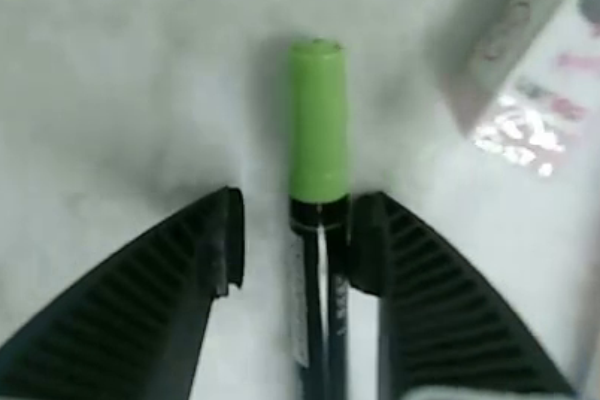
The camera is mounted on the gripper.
How wide must the gripper open to fit around the green cap at pixel (315,120)? The green cap at pixel (315,120) is approximately 1.0 cm in width.
how long is the thing, the green cap at pixel (315,120) The longest side of the green cap at pixel (315,120) is approximately 3.2 cm.
What's the range from the camera to the green cap at pixel (315,120)? The z-distance from the camera to the green cap at pixel (315,120) is 12.2 cm.
